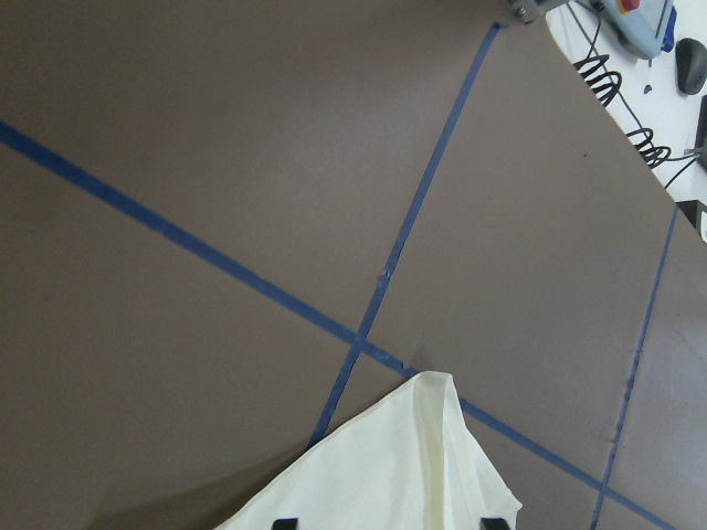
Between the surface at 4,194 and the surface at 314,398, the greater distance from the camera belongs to the surface at 314,398.
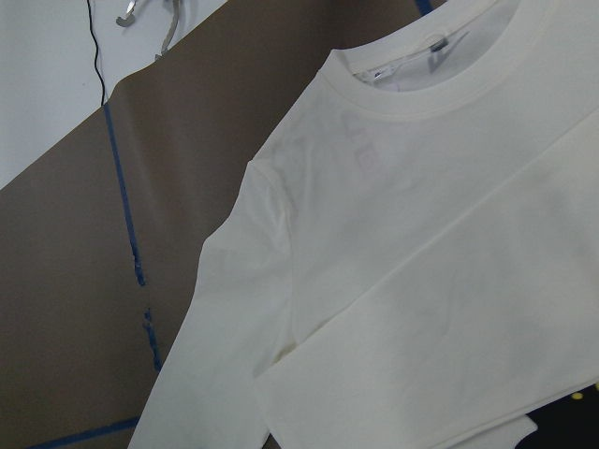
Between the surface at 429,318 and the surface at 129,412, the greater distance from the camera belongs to the surface at 129,412.
